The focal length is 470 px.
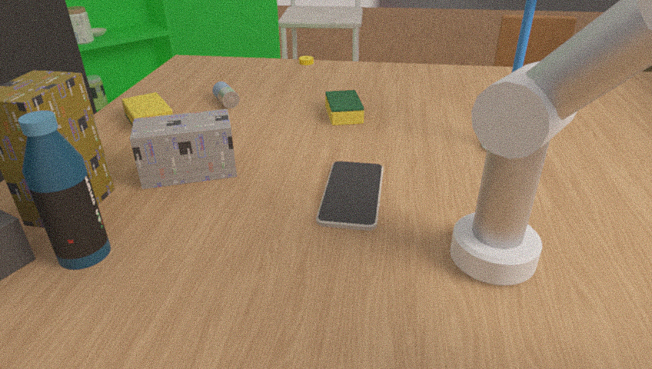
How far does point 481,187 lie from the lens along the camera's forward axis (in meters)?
0.473

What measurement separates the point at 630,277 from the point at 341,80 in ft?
2.198

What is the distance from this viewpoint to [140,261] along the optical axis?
0.521 m

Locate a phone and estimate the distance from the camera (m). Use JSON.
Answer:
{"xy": [351, 196], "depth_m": 0.613}

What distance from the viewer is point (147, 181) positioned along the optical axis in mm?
642

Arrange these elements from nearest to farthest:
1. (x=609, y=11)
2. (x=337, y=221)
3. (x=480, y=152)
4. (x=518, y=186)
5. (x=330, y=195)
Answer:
1. (x=609, y=11)
2. (x=518, y=186)
3. (x=337, y=221)
4. (x=330, y=195)
5. (x=480, y=152)

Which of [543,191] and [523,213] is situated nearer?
[523,213]

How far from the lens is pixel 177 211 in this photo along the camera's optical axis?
0.603 metres

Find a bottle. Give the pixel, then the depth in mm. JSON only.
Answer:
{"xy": [62, 194], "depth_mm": 464}

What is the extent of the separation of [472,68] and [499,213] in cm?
69.2

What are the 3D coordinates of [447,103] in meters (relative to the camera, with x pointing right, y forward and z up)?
(0.229, 0.898, 0.153)

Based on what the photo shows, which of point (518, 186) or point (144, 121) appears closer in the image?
point (518, 186)

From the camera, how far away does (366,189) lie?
627 mm

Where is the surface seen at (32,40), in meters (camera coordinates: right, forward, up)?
(-0.654, 1.059, 0.321)

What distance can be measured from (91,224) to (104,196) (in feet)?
0.449

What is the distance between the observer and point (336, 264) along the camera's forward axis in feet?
1.687

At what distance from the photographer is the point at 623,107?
34.47 inches

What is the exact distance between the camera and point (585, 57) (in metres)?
0.355

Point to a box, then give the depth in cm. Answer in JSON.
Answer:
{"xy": [183, 148], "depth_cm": 63.1}

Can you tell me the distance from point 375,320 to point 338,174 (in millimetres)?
260

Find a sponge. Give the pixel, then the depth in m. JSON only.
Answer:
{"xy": [344, 108], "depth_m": 0.804}
